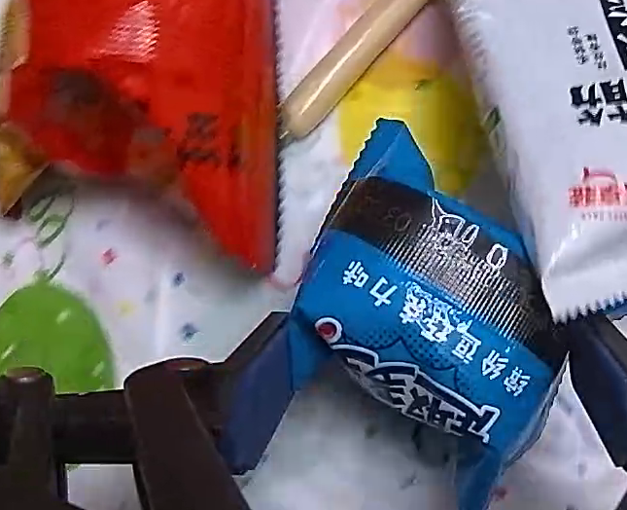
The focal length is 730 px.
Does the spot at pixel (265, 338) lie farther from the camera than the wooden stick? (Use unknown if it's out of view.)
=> No.
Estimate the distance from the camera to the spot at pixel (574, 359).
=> Approximately 14.0 cm.
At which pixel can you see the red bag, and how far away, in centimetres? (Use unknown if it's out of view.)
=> (132, 60), 15.8 cm
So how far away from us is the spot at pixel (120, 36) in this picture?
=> Approximately 15.8 cm.
